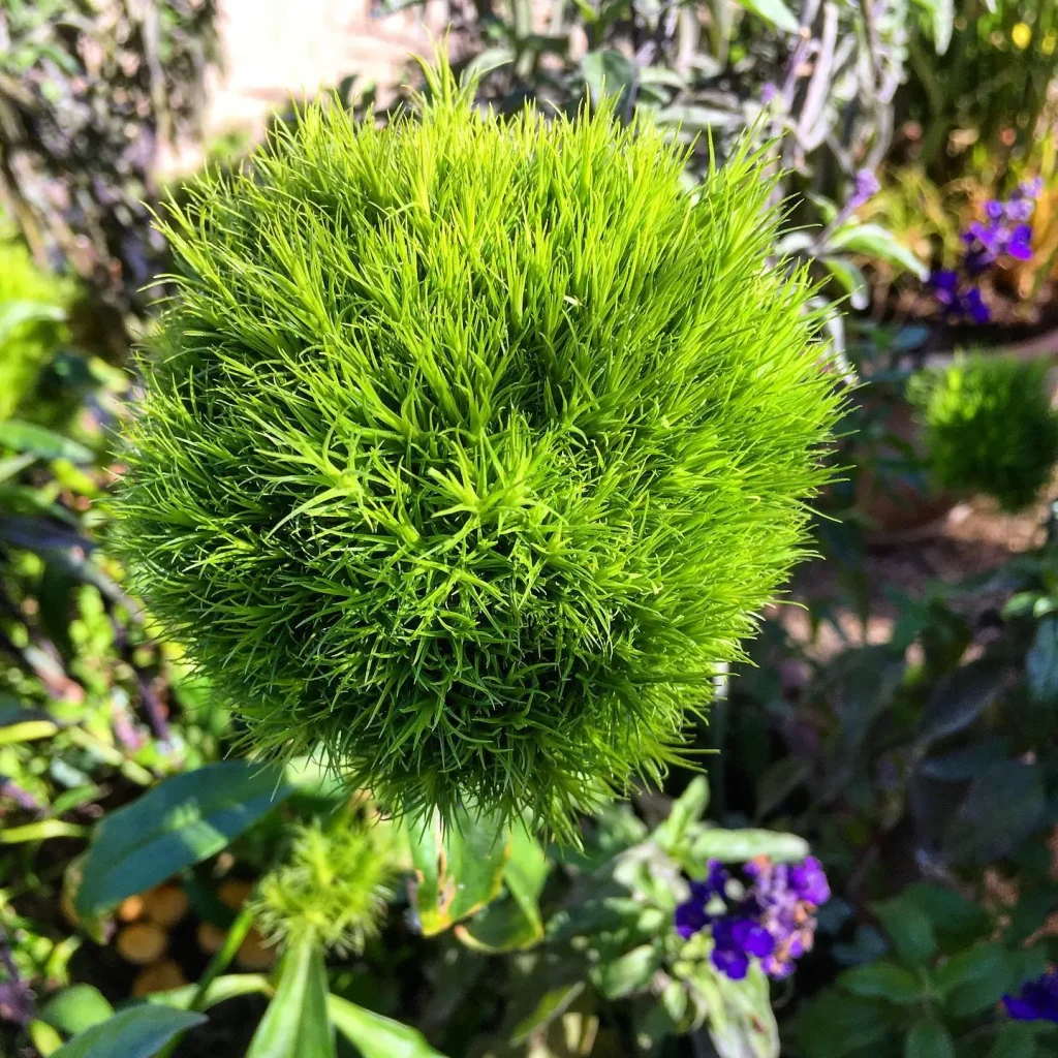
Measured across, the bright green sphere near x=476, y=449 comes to 3 inches.
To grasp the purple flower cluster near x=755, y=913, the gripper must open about 1 inch.
